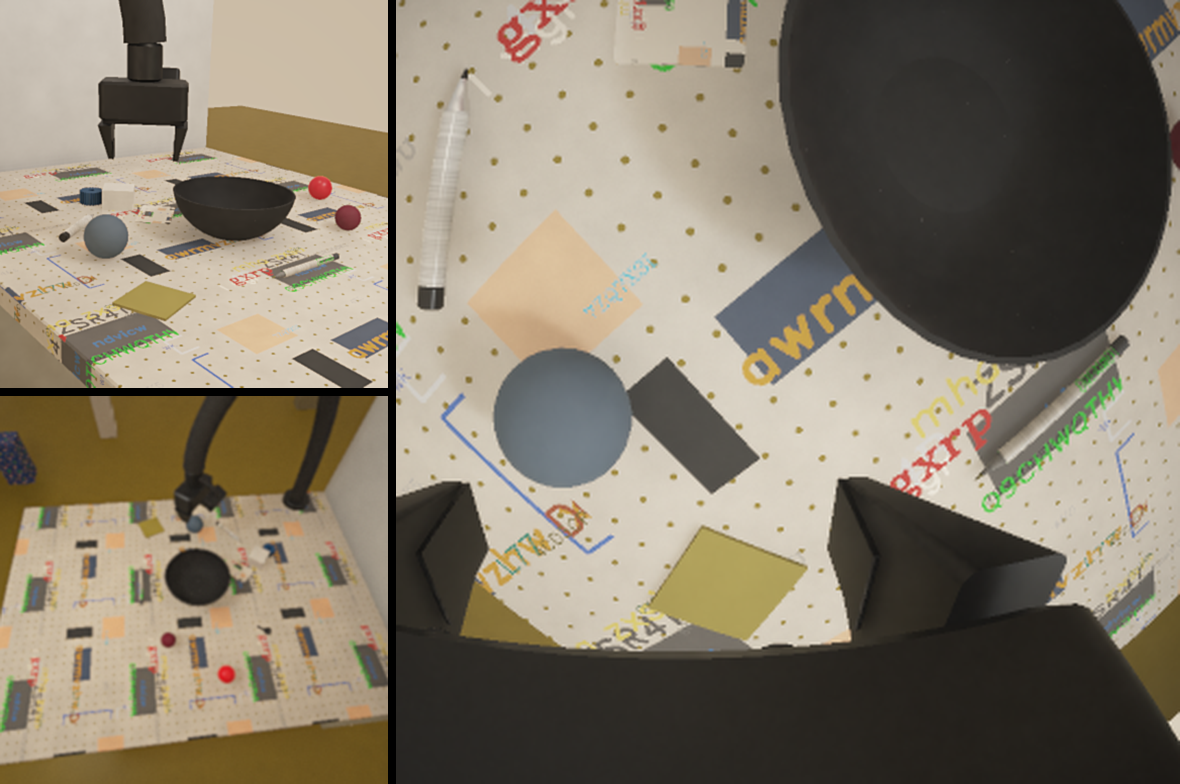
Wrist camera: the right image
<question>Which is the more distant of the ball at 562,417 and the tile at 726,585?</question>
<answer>the tile</answer>
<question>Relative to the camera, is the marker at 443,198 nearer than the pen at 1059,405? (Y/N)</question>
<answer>Y</answer>
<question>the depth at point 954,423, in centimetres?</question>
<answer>~25.1 centimetres</answer>
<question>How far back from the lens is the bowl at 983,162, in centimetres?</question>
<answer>~20.2 centimetres</answer>
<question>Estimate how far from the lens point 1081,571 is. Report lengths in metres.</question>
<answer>~0.327 metres</answer>
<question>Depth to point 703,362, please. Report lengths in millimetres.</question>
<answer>~214 millimetres</answer>
